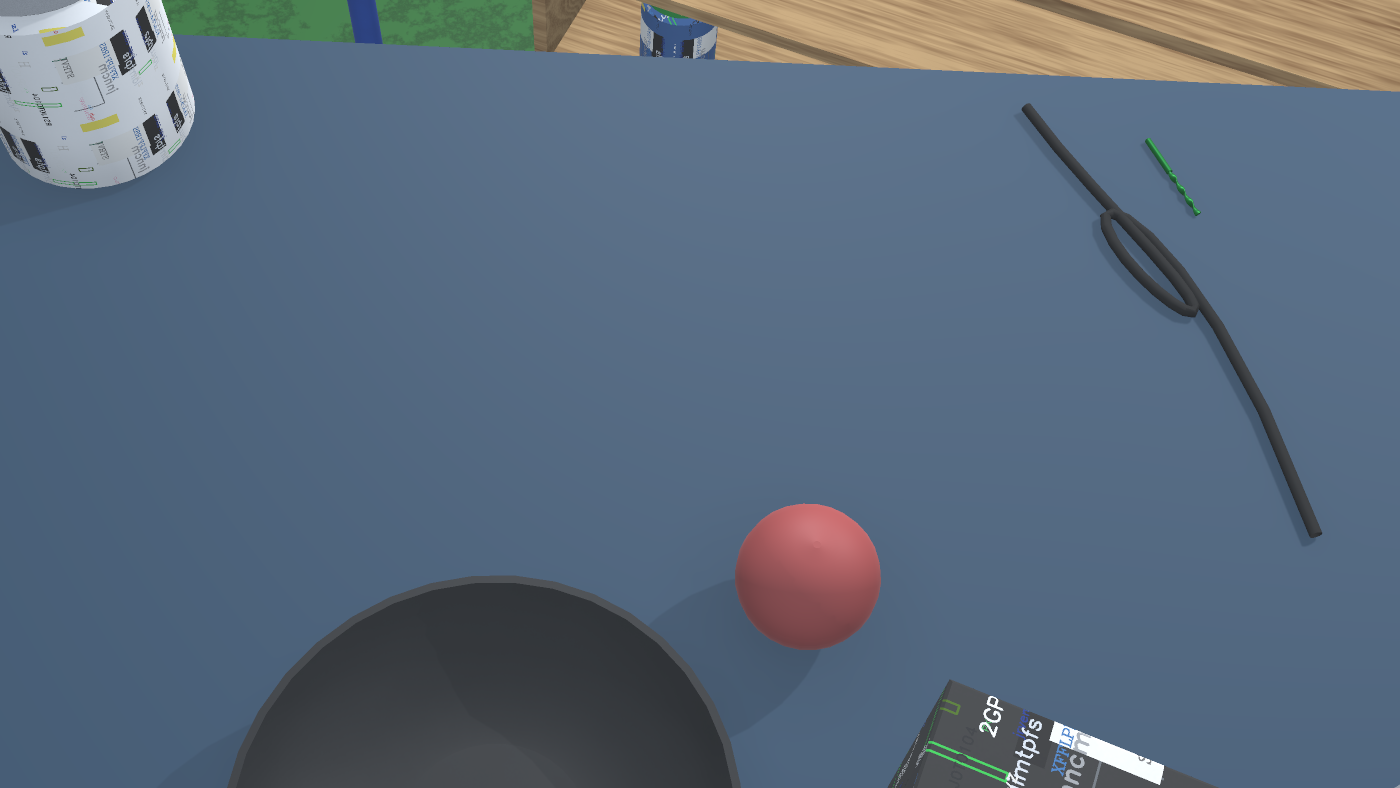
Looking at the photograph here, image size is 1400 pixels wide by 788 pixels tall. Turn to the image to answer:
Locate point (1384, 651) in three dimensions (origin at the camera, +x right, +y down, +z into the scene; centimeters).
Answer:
(28.1, 10.6, 60.2)

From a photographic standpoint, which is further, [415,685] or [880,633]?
[880,633]

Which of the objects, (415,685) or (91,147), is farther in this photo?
(91,147)

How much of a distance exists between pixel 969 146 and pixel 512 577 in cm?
33.4

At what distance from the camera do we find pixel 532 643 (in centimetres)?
56.1

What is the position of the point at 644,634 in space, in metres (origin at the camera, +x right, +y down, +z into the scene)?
(-0.021, 0.089, 0.543)

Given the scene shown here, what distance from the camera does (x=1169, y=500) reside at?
633 millimetres

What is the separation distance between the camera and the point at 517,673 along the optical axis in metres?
0.56

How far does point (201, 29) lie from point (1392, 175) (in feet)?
4.47

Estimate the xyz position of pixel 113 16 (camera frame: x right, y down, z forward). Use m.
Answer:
(-0.245, -0.158, 0.613)

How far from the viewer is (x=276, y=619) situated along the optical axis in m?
0.58

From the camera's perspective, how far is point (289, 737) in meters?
0.53

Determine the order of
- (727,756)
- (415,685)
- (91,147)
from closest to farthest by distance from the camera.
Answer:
(727,756) < (415,685) < (91,147)

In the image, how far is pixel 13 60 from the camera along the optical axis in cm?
60.8

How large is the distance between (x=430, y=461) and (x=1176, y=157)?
40.0 cm

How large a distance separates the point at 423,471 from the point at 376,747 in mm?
122

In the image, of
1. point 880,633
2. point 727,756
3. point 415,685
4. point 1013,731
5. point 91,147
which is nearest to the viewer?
point 1013,731

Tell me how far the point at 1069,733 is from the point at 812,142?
0.42 meters

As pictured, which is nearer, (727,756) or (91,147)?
(727,756)

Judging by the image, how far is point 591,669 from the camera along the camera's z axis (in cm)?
55.9

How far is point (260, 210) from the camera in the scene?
68.5 cm

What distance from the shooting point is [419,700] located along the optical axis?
557 millimetres

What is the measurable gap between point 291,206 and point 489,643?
248 millimetres
